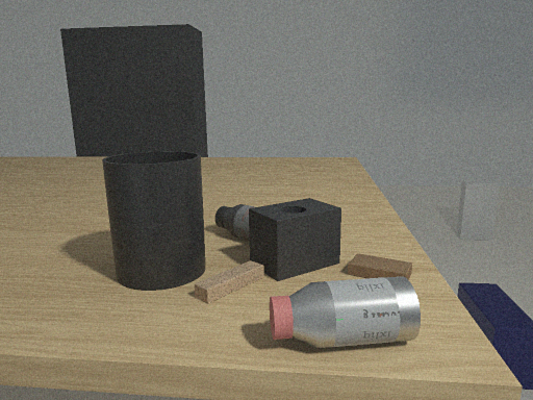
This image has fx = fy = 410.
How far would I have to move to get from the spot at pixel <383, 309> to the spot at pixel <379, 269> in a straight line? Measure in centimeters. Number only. 12.5
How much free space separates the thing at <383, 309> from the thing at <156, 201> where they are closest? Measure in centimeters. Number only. 12.2
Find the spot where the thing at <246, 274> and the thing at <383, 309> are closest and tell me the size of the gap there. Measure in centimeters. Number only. 7.4
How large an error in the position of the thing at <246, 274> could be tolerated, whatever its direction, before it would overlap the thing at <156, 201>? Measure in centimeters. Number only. 2.9
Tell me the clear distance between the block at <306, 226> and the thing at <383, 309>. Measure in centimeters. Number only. 8.5
